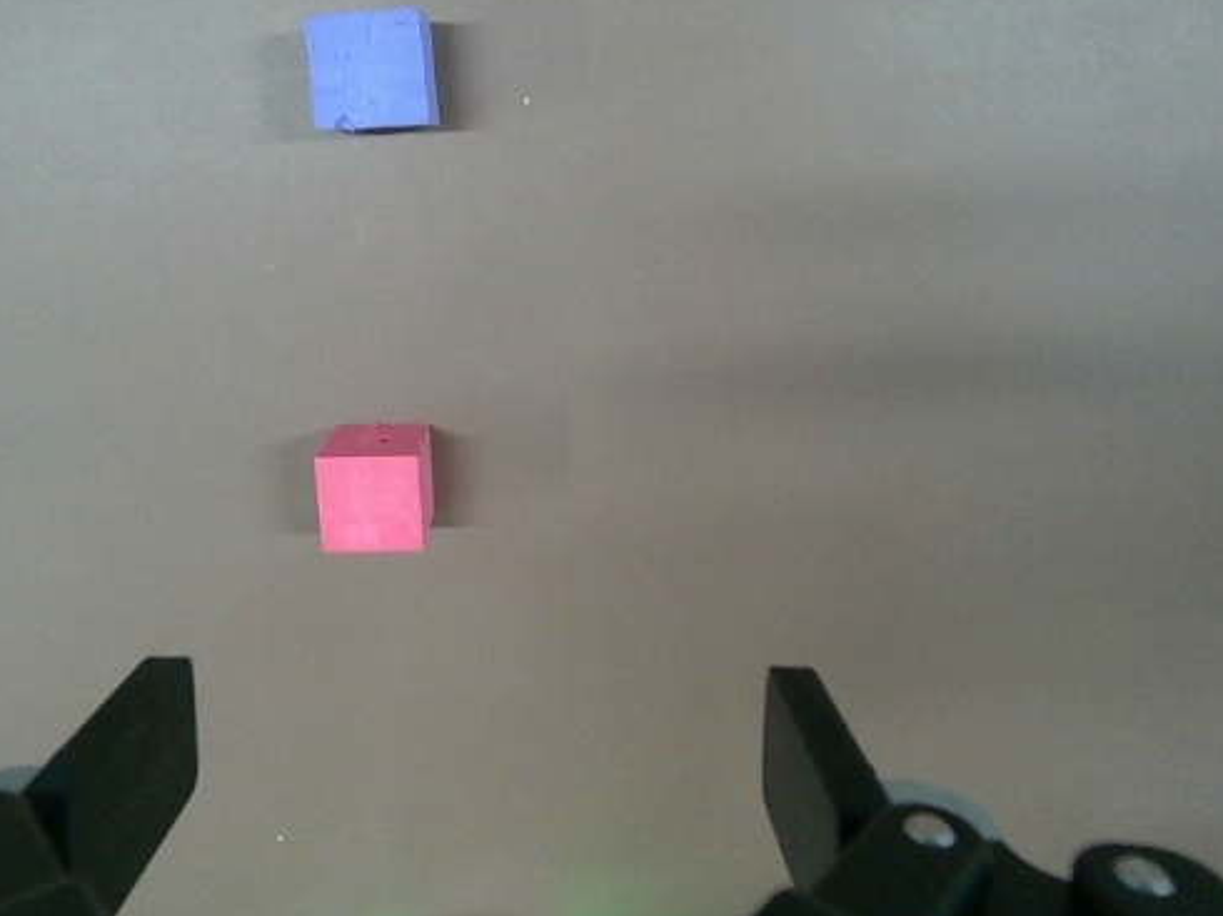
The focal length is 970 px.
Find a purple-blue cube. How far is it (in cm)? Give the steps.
Location: (370, 68)
Edge pixels: (308, 76), (437, 66)
Apparent size = √((437 - 308)² + (76 - 66)²) = 129 px
True size ≈ 6.8 cm
Distance from the camera = focal length × true size / apparent size = 970 × 6.8 / 129 = 51.1 cm
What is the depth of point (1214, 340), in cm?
60.1
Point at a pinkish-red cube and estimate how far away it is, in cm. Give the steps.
Location: (375, 490)
Edge pixels: (375, 425), (375, 552)
Apparent size = 552 - 425 = 127 px
True size ≈ 7.8 cm
Distance from the camera = focal length × true size / apparent size = 970 × 7.8 / 127 = 59.6 cm
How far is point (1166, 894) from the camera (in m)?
0.093
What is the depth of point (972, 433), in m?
0.614
